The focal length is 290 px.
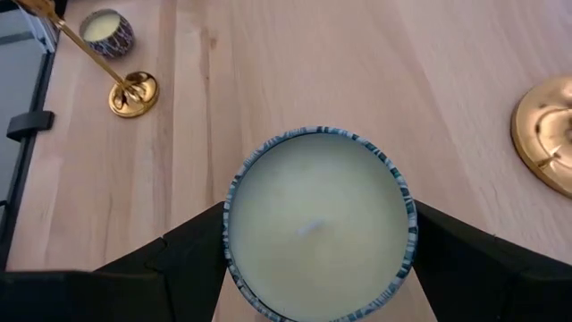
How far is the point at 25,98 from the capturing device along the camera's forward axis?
15.47 inches

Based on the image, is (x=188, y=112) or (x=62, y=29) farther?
(x=188, y=112)

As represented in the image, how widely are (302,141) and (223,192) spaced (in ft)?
0.73

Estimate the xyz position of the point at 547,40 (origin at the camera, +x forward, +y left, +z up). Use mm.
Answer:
(157, -143, 67)

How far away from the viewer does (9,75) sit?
413 mm

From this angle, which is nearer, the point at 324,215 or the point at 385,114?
the point at 324,215

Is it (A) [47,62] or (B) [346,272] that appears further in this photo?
(A) [47,62]

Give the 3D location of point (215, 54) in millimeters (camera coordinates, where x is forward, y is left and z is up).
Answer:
(378, 94, 144)

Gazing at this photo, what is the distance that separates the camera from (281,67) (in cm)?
17.3

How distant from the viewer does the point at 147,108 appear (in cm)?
35.7

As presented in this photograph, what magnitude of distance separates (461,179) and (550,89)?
64 mm

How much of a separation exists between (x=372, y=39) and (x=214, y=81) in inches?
9.37

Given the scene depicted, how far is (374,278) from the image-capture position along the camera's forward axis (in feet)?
0.27

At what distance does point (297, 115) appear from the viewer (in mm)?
159

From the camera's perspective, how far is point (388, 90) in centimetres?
15.9

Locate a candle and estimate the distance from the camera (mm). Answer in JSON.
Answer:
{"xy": [319, 221], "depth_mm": 92}

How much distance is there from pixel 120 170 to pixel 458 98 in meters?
0.34

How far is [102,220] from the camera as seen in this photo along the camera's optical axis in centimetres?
31.1
